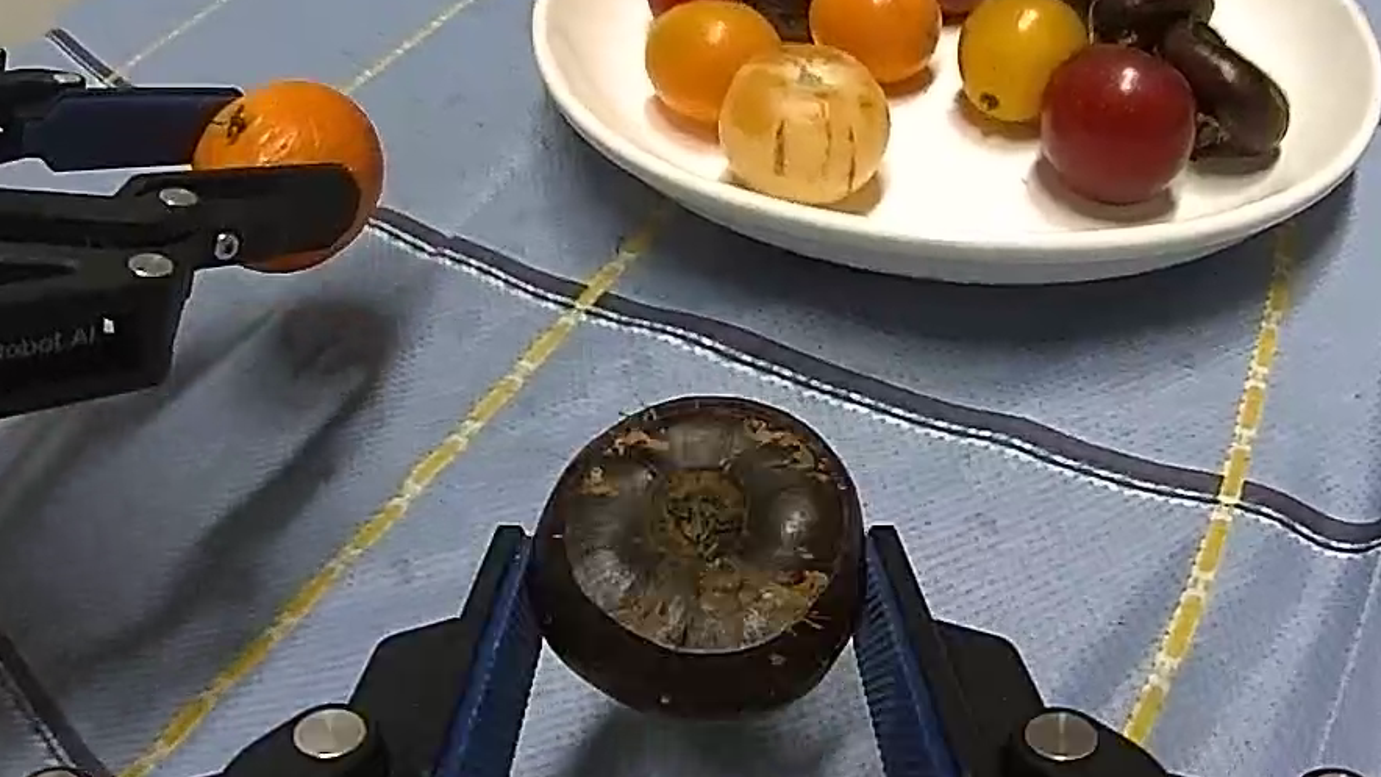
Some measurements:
Would the dark red tomato at <1114, 108> need a longer hook than the dark chestnut-like fruit at <697, 554> to pull it in to the camera?
yes
To get the dark red tomato at <1114, 108> sliding away from the dark chestnut-like fruit at <697, 554>, which side of it do I hit, right or left, camera view?
left
Would turning the camera left reduce the error in centring the dark red tomato at <1114, 108>?
no
If the photo is trimmed a little at a time from the top, which of the dark chestnut-like fruit at <697, 554> or the dark red tomato at <1114, 108> gets cut off first?
the dark red tomato
Does the dark red tomato at <1114, 108> miss out on being the less distant of it and the dark chestnut-like fruit at <697, 554> from the lens?
yes
